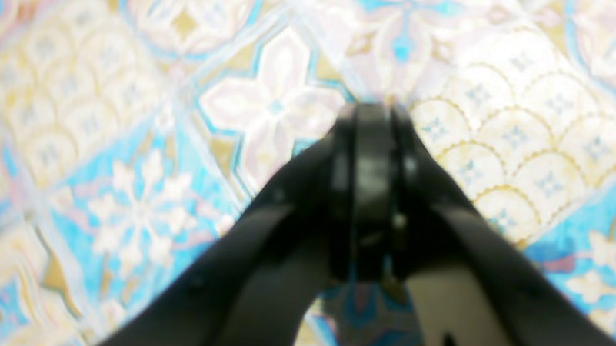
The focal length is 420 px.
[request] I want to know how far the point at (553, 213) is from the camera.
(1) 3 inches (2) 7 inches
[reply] 2
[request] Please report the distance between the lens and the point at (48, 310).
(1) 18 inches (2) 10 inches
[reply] 2
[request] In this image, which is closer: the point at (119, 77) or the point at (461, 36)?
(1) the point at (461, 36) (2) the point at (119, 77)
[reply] 1
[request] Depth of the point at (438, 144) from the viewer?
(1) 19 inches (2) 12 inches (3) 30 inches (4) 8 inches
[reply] 4
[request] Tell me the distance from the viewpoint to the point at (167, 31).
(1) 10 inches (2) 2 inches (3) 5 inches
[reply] 1
